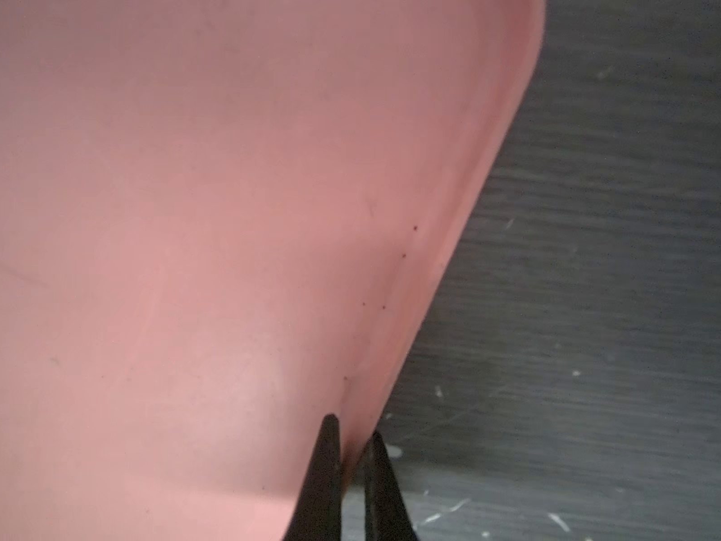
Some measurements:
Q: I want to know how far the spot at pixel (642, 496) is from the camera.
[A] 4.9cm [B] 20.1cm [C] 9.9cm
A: C
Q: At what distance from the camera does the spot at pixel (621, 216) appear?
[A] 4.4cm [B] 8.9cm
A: B
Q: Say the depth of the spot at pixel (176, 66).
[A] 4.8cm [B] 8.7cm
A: B
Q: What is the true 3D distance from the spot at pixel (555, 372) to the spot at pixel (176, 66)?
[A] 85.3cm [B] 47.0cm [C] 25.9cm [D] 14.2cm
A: D
